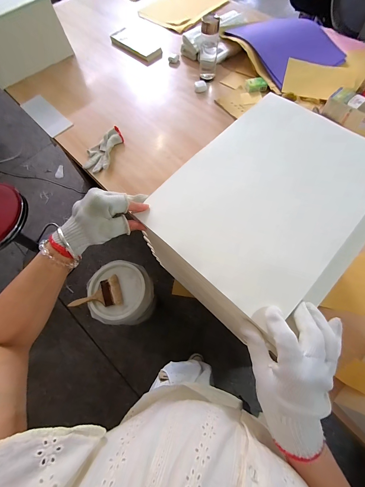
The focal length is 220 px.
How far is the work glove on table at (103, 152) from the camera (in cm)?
76.9
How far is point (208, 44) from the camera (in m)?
0.817
